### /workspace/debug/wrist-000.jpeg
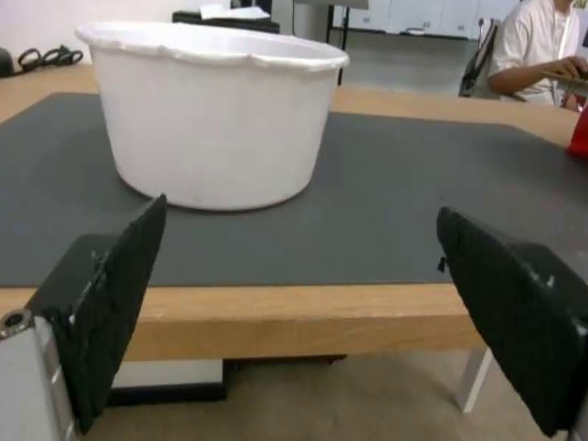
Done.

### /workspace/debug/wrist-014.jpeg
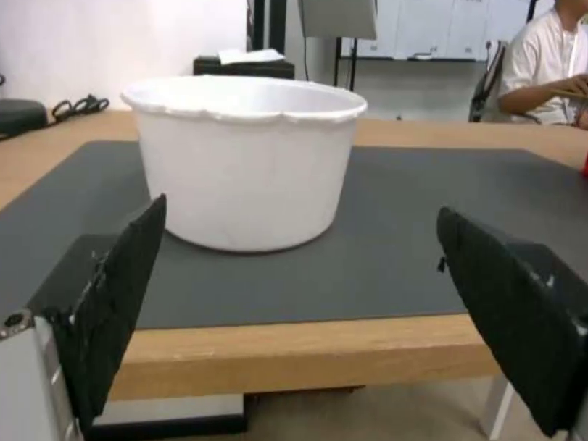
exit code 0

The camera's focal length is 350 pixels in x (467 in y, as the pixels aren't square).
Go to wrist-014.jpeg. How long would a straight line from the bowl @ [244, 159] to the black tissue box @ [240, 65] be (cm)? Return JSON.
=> {"value_cm": 46.0}
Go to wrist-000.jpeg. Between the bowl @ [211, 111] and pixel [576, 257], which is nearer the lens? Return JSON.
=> {"value": "bowl @ [211, 111]"}
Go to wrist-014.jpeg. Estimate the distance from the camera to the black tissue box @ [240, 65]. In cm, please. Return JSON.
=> {"value_cm": 68.0}
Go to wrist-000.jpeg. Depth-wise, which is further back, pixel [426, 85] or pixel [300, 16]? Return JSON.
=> {"value": "pixel [426, 85]"}
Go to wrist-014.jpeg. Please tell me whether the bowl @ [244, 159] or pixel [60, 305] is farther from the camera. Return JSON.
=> {"value": "bowl @ [244, 159]"}
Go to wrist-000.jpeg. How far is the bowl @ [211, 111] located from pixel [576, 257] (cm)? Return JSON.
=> {"value_cm": 31.7}
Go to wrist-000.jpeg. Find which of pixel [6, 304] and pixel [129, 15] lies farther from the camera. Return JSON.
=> {"value": "pixel [129, 15]"}
